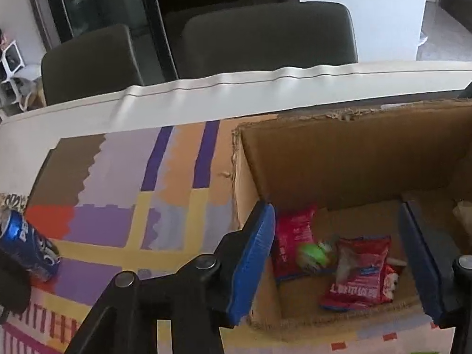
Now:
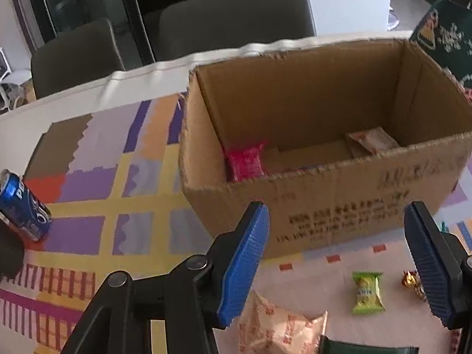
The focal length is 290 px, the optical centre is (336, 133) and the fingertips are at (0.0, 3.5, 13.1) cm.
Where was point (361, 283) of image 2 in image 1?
out of view
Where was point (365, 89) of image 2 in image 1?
[437, 152]
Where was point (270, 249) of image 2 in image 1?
[322, 326]
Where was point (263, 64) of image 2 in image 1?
[326, 125]
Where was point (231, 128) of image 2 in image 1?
[277, 190]
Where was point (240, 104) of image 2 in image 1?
[292, 168]
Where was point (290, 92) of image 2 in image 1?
[354, 156]
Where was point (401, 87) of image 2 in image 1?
out of view
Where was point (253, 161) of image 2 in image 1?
[303, 231]
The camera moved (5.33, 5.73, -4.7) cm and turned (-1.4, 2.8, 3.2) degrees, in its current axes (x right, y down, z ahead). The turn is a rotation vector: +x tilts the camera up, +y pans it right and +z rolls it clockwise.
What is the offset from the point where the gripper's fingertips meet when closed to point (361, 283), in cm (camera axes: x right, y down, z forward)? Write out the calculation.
Match in image 1: out of view, so can't triangulate
Estimated depth: about 24.7 cm
Right of the camera: about 2.3 cm
Down from the camera: about 14.3 cm
From the fingertips = (right, down, depth) - fingertips = (2.3, 14.3, 24.7) - (0.0, 3.5, 13.1) = (2.3, 10.8, 11.6) cm
Between the fingers? no
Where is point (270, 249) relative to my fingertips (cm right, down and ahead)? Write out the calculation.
Match in image 1: (322, 326)
Lens distortion: too large to triangulate
Estimated depth: about 25.1 cm
Right of the camera: about -6.1 cm
Down from the camera: about 10.9 cm
From the fingertips = (right, down, depth) - fingertips = (-6.1, 10.9, 25.1) - (0.0, 3.5, 13.1) = (-6.1, 7.4, 12.0) cm
Between the fingers? no
